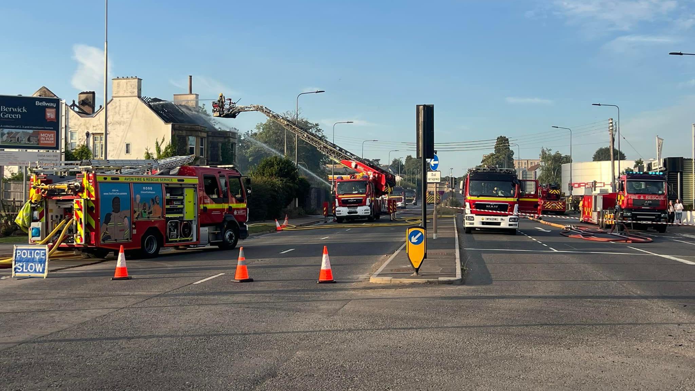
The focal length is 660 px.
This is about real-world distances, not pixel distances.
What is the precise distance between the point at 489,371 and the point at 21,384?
452 cm

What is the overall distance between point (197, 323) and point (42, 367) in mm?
2694

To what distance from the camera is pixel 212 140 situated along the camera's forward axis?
5716cm

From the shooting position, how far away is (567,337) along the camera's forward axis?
27.5 ft

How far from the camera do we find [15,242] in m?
25.0

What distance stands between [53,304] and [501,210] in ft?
70.6

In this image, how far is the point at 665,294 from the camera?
40.2 ft

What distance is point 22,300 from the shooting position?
11.5 meters

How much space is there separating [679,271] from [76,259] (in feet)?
53.6

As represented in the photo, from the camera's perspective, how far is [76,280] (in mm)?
14242

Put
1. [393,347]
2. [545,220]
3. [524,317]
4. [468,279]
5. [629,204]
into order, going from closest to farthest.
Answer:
[393,347] → [524,317] → [468,279] → [629,204] → [545,220]

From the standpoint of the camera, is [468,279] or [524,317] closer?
[524,317]

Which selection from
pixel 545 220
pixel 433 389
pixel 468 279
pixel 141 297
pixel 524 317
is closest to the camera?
pixel 433 389

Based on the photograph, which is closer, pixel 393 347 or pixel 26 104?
pixel 393 347

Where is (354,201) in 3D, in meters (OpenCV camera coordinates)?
(0.48, 0.37, 43.25)

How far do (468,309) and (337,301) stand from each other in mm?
2230

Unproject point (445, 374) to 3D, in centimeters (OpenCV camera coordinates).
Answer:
(97, 177, 654)

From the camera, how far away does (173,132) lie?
53.2 meters

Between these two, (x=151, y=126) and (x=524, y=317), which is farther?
(x=151, y=126)

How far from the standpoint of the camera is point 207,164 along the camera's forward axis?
55.3m

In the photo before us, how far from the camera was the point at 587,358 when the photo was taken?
728 centimetres

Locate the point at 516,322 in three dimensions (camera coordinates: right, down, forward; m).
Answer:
(2.40, 1.80, 9.37)

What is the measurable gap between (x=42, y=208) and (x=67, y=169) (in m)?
1.27
